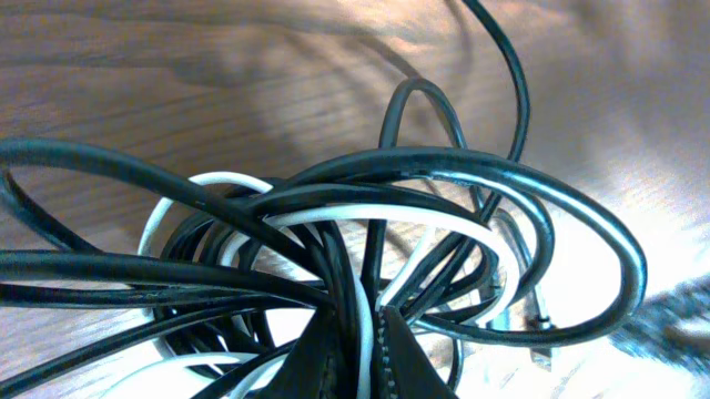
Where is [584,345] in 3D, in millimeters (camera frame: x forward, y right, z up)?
(230, 146, -94)

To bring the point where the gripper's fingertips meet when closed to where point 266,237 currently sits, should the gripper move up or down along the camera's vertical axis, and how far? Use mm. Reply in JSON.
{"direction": "up", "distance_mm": 24}

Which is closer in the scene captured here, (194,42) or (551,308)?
(194,42)

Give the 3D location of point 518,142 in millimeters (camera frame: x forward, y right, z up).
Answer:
(185, 83, 30)

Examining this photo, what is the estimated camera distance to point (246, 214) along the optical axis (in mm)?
87

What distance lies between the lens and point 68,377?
0.394ft

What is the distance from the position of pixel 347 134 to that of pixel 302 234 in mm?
68

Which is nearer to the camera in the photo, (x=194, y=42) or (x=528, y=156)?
(x=194, y=42)

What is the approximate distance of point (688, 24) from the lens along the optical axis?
0.778ft

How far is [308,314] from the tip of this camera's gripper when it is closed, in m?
0.060

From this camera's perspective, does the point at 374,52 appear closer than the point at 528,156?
Yes

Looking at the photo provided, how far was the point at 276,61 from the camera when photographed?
0.448 ft

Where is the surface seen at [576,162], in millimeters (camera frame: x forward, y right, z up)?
(209, 128, 22)

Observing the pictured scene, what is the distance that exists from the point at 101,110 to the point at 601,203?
260mm

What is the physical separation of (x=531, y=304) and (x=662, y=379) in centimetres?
16.9

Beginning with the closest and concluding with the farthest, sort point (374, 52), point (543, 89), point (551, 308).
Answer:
point (374, 52) < point (543, 89) < point (551, 308)

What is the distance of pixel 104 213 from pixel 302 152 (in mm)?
71

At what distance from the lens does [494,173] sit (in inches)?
3.24

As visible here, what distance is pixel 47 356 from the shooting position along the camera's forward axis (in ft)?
0.386

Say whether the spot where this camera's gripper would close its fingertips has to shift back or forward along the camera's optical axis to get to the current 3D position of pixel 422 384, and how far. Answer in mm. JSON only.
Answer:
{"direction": "back", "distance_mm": 37}

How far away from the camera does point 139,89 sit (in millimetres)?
120

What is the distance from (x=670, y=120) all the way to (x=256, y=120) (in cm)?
27.4

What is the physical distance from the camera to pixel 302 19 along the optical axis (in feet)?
0.455

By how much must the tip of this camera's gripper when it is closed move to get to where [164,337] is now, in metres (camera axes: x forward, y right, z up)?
(0.019, -0.061, -0.010)

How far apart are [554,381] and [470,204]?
138mm

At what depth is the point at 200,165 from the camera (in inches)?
5.12

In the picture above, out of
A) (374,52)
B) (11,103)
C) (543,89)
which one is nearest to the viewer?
(11,103)
